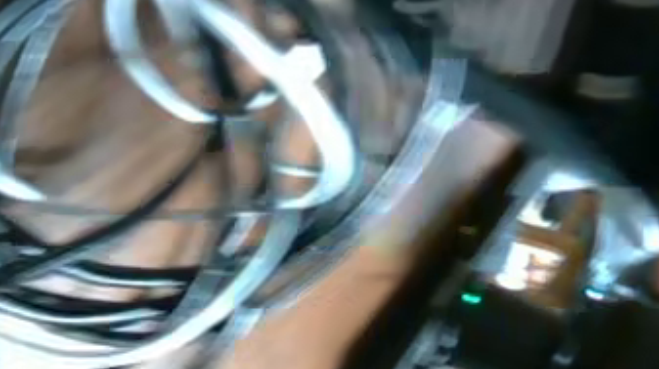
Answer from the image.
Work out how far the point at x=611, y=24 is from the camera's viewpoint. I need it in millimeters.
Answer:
Close to 148 millimeters.
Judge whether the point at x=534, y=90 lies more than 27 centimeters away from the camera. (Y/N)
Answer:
N
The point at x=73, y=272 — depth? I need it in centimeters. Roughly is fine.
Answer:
The camera is 17 centimeters from the point at x=73, y=272.
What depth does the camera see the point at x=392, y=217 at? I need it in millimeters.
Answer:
Its depth is about 368 millimeters.
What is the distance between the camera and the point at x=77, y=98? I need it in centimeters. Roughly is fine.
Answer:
16 centimeters from the camera.
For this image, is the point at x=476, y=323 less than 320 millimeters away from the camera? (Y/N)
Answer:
N
